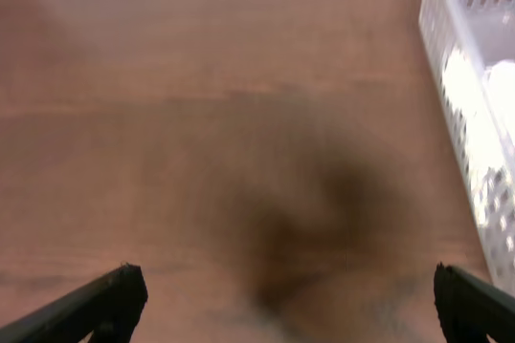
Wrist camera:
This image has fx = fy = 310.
[request] Do we move right or left to line up with the spoon at [511, 95]?
[reply] Right.
[request] Estimate the vertical offset, in the end effector's frame, from the end-effector axis to the spoon at [511, 95].
[reply] Up by 0.4 in.
[request] How far in front of the tool tip does the spoon at [511, 95] sit along the tool axis, ignoring sideways offset?
[reply] Approximately 8.8 in.
